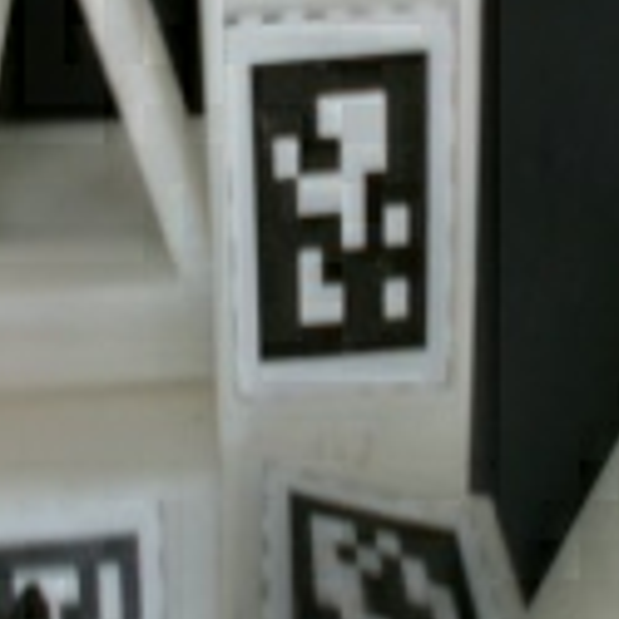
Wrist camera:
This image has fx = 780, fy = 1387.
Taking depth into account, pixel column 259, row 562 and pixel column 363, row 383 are 0.8 inches apart.
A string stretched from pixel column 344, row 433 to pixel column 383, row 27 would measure 1.1 inches.
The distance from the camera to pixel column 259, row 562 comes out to 3.4 inches.
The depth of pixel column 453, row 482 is 4.0 inches.
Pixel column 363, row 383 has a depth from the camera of 3.8 inches.
